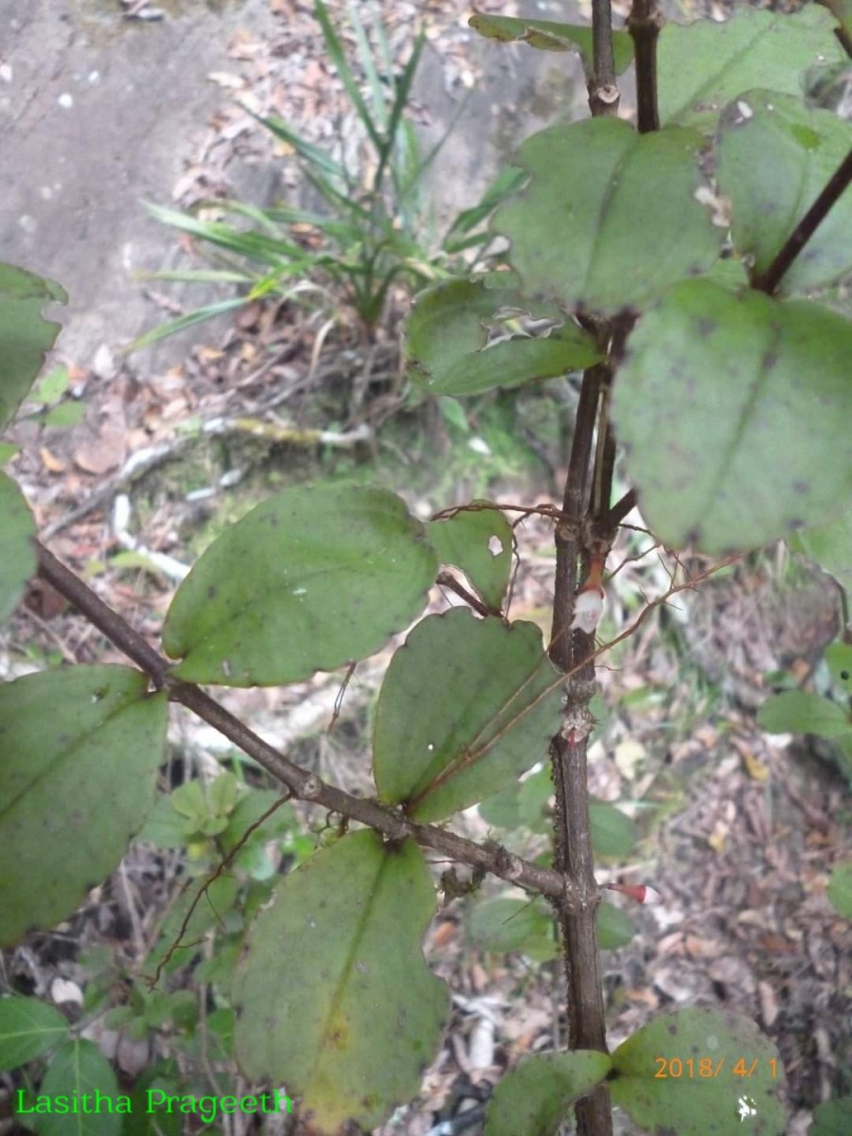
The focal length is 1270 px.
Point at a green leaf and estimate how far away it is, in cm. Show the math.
Pixel: (299, 587)
Edge pixels: (167, 651), (421, 528)
Apparent span = sqrt((421 - 167)^2 + (651 - 528)^2) = 282 px
Actual span ≈ 5.9 cm
Distance from the camera = focal length * actual span / apparent span = 1270 * 5.9 / 282 = 26.6 cm
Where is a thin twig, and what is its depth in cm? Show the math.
Pixel: (277, 760)
Edge pixels: (41, 574), (568, 901)
Apparent span = sqrt((568 - 41)^2 + (901 - 574)^2) = 620 px
Actual span ≈ 13.1 cm
Distance from the camera = focal length * actual span / apparent span = 1270 * 13.1 / 620 = 26.8 cm
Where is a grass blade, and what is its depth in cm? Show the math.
Pixel: (186, 322)
Edge pixels: (121, 348), (248, 296)
Apparent span = sqrt((248 - 121)^2 + (348 - 296)^2) = 137 px
Actual span ≈ 8.3 cm
Distance from the camera = focal length * actual span / apparent span = 1270 * 8.3 / 137 = 76.9 cm
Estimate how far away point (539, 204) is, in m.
0.242
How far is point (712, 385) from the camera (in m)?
0.213
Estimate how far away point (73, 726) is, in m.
0.258
